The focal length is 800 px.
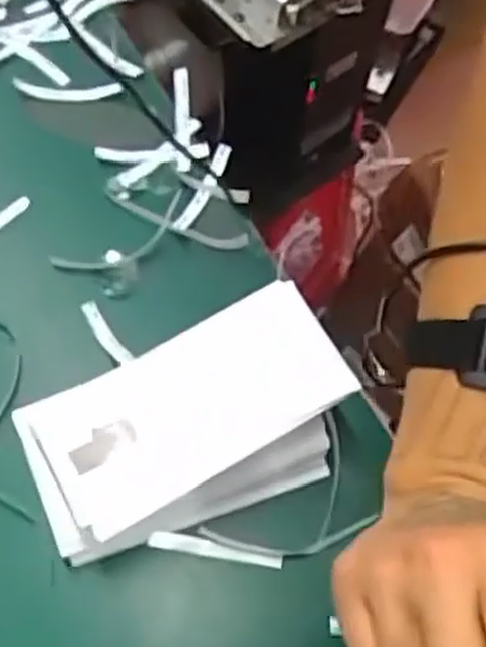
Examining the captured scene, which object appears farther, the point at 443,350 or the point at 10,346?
the point at 10,346

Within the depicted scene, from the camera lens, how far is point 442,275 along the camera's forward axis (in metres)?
0.361

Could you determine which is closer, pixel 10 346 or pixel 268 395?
pixel 268 395

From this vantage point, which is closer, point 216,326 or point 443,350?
point 443,350

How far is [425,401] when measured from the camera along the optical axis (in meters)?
0.353

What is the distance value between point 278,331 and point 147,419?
0.101 meters

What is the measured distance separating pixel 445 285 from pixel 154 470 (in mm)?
196

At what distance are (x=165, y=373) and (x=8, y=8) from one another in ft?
1.281

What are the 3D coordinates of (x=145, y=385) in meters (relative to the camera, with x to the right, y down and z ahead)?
(-0.060, 0.038, 0.483)

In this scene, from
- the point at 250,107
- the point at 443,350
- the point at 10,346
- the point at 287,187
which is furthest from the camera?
the point at 287,187

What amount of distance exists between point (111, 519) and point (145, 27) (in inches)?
23.75

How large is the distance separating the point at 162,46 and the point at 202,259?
367 millimetres

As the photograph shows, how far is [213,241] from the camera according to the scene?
0.607 m

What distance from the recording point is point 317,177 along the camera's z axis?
980 millimetres

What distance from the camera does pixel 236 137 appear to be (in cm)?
90.3

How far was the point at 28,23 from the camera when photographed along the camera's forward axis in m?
0.690

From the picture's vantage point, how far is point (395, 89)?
5.247 feet

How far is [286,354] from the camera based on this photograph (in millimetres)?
495

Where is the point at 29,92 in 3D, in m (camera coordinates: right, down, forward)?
(-0.170, -0.181, 0.649)

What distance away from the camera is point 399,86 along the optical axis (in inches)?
63.29

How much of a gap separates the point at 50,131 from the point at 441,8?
1.163 meters

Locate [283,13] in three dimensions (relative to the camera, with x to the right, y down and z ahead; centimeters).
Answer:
(3.0, -24.0, 66.5)

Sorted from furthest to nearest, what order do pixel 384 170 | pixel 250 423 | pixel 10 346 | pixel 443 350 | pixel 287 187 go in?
pixel 384 170, pixel 287 187, pixel 10 346, pixel 250 423, pixel 443 350
